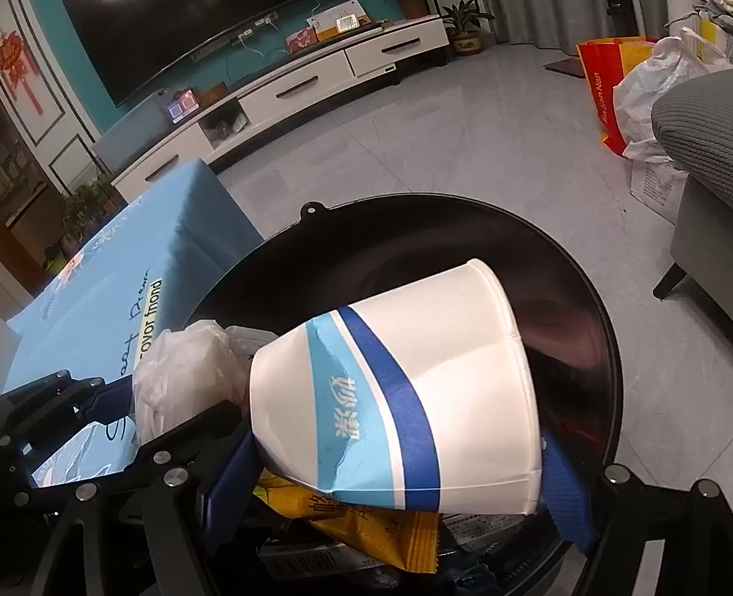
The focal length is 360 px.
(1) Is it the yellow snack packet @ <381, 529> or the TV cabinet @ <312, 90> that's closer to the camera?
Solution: The yellow snack packet.
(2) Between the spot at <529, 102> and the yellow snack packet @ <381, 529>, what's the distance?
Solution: Roughly 146.4 cm.
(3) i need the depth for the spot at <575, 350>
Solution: Roughly 12.5 cm.
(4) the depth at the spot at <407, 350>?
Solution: Roughly 10.7 cm.
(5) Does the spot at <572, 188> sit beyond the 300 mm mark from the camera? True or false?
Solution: True.
